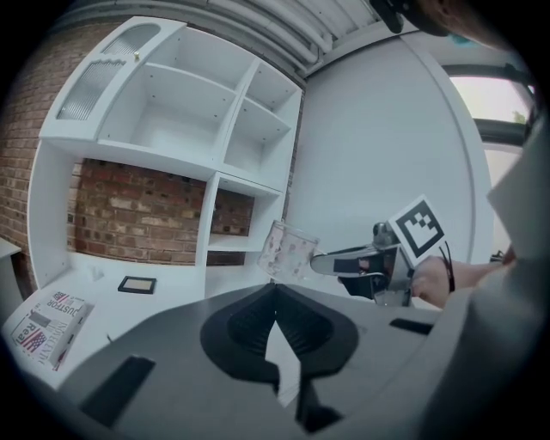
| sensor-to-cup seen at (289, 249) distance | 19.4 centimetres |
| the spot at (330, 176) camera depth | 78.2 centimetres |
| camera depth of the spot at (160, 209) | 52.0 centimetres |
